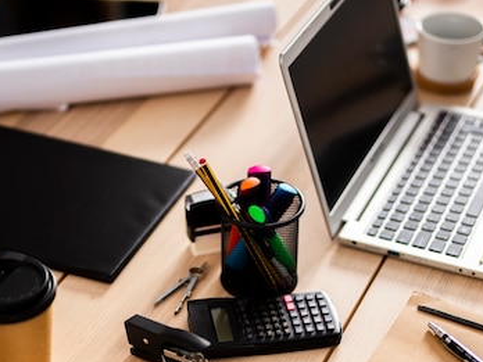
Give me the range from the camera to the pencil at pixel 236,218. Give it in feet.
4.2 ft.
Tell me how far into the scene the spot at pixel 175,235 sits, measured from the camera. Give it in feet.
4.7 ft.
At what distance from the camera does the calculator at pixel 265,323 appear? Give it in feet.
4.3 ft.
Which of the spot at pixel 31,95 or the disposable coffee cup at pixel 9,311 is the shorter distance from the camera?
The disposable coffee cup at pixel 9,311.
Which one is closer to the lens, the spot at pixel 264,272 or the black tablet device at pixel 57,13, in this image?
The spot at pixel 264,272.
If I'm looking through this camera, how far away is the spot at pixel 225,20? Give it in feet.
5.5 ft.
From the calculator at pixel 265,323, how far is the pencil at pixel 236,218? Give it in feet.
0.3 ft.
